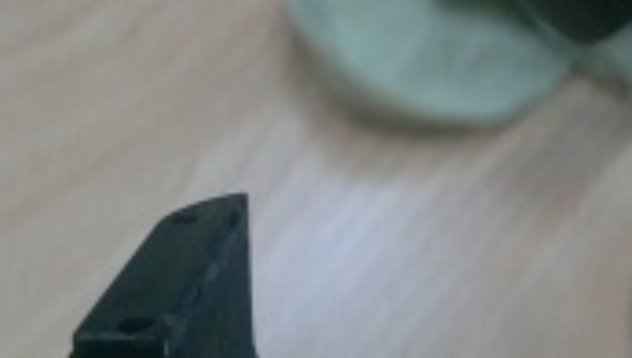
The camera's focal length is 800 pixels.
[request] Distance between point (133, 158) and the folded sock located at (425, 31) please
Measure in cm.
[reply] 8.7
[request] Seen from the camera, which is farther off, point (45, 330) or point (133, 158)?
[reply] point (133, 158)
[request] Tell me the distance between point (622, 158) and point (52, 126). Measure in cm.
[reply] 14.1
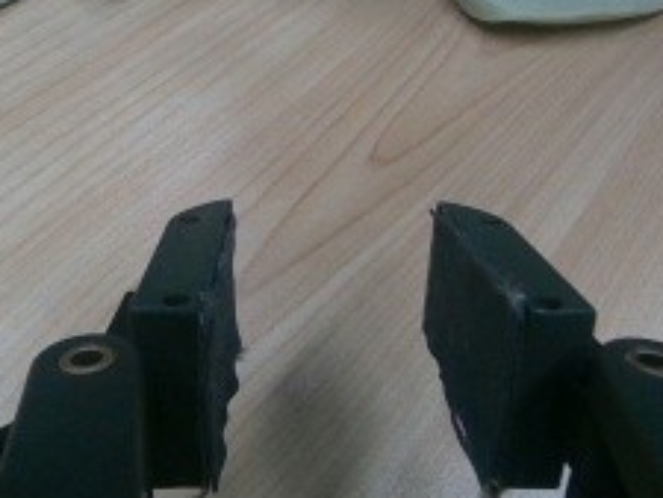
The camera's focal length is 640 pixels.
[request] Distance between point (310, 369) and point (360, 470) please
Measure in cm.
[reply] 2.1
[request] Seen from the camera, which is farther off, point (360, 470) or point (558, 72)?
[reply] point (558, 72)
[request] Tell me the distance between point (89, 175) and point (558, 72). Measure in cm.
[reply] 13.5
